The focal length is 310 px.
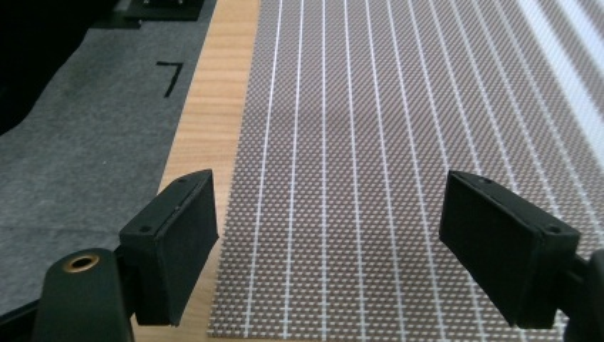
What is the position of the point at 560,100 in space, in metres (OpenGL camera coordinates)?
(0.121, 0.033, -0.144)

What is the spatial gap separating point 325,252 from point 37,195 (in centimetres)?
105.2

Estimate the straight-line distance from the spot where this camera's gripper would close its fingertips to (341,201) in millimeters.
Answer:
12

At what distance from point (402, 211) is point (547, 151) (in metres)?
0.071

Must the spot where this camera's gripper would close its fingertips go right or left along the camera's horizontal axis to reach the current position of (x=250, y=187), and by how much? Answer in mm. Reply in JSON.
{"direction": "left", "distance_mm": 31}

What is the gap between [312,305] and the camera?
0.105 metres

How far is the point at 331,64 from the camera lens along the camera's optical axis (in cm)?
15.9

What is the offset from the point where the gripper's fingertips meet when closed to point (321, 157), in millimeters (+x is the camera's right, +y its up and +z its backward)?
(-1, 13, -19)

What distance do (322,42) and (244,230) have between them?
0.360 feet

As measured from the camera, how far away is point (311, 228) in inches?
4.65

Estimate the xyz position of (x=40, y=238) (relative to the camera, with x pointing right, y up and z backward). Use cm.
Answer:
(-67.8, -17.5, -79.5)

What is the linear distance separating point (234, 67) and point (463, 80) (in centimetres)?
11.5

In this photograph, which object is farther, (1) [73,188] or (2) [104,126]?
(2) [104,126]

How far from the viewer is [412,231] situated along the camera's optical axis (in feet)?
0.382

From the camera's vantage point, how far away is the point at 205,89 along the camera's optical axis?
0.154m

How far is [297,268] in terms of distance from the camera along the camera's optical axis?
4.37 inches

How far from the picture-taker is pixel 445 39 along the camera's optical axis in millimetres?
166

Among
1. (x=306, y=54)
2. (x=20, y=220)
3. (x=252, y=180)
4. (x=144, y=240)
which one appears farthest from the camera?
(x=20, y=220)

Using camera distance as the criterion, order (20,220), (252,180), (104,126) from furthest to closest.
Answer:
1. (104,126)
2. (20,220)
3. (252,180)

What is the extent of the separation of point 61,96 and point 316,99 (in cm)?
122.0

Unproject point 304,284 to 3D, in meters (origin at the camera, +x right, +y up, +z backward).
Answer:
(0.001, -0.040, -0.108)

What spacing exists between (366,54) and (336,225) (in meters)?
0.095

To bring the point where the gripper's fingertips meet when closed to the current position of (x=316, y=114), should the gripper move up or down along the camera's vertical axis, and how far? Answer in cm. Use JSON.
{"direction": "up", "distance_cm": 3.4}

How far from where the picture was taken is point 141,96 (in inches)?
40.32

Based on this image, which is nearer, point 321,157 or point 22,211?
point 321,157

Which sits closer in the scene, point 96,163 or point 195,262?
point 195,262

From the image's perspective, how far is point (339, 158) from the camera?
0.434 feet
